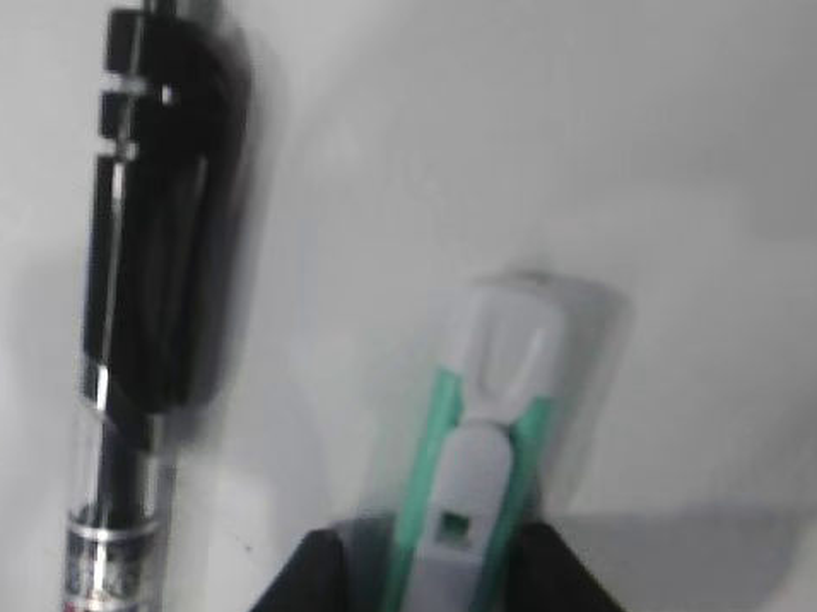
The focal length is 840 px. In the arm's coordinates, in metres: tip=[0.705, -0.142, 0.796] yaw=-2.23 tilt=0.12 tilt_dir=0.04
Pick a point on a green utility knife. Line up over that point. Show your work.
Green utility knife: pixel (453, 583)
Where the gripper would land: (423, 554)
Offset right in the picture ≈ 0.005 m
Offset up in the picture ≈ 0.005 m (as if seen from straight overhead; perspective puts the point's pixel below the landing spot)
Picture right, in the arm's axes = (cos(yaw), sin(yaw)) = (cos(-2.23), sin(-2.23)) = (-0.612, -0.790)
Picture up, in the arm's axes = (-sin(yaw), cos(yaw)) = (0.790, -0.612)
Move = offset right · picture right + offset up · picture up = 0.005 · (-0.612, -0.790) + 0.005 · (0.790, -0.612) = (0.001, -0.007) m
Target = tip + move = (0.705, -0.142) + (0.001, -0.007) = (0.706, -0.149) m
Distance to move = √(0.001² + (-0.007)²) = 0.007 m
Already lined up (within 0.02 m)? 0.007 < 0.02, so yes
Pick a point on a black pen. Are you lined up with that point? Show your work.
Black pen: pixel (137, 392)
Where the gripper would land: (423, 554)
Offset right in the picture ≈ -0.036 m
Offset up in the picture ≈ 0.028 m
Picture right, in the arm's axes = (cos(yaw), sin(yaw)) = (cos(-2.23), sin(-2.23)) = (-0.612, -0.790)
Picture up, in the arm's axes = (-sin(yaw), cos(yaw)) = (0.790, -0.612)
Move = offset right · picture right + offset up · picture up = -0.036 · (-0.612, -0.790) + 0.028 · (0.790, -0.612) = (0.044, 0.011) m
Target = tip + move = (0.705, -0.142) + (0.044, 0.011) = (0.749, -0.131) m
Distance to move = √(0.044² + 0.011²) = 0.045 m
Lined up (within 0.02 m)? 0.045 ≥ 0.02, so no
